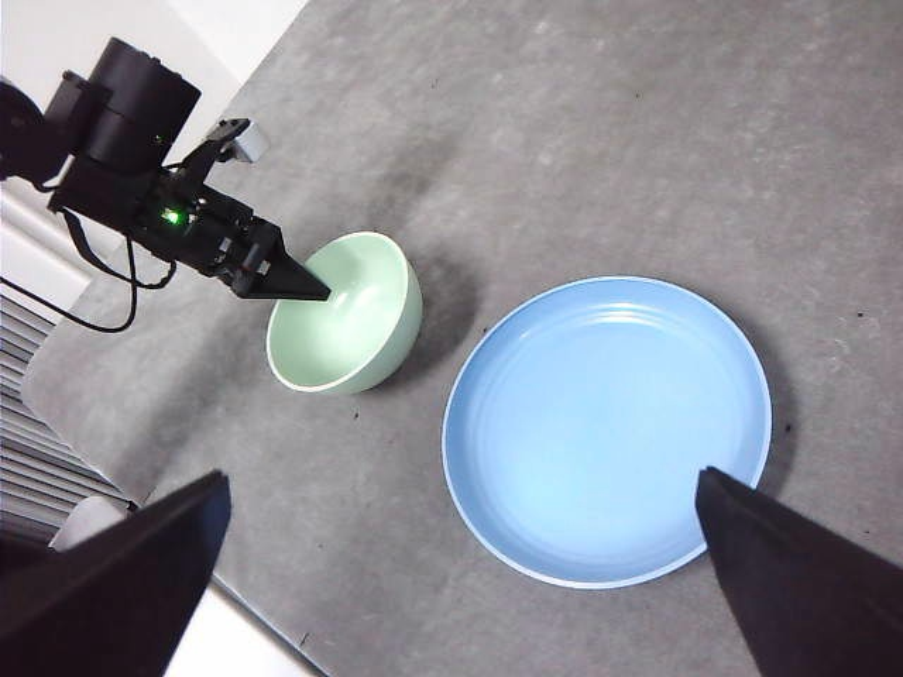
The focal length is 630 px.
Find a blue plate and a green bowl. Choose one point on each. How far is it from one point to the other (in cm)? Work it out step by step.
Blue plate: pixel (615, 387), depth ≈ 40.9 cm
Green bowl: pixel (340, 344), depth ≈ 52.3 cm
Gap across the image ≈ 20.0 cm
Depth gap = 52.3 − 40.9 = 11.4 cm
Distance = √(gap across the image² + depth gap²) = √(20.0² + 11.4²) = 23.0 cm
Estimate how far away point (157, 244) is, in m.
0.434
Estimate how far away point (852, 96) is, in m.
0.438
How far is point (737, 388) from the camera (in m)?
0.365
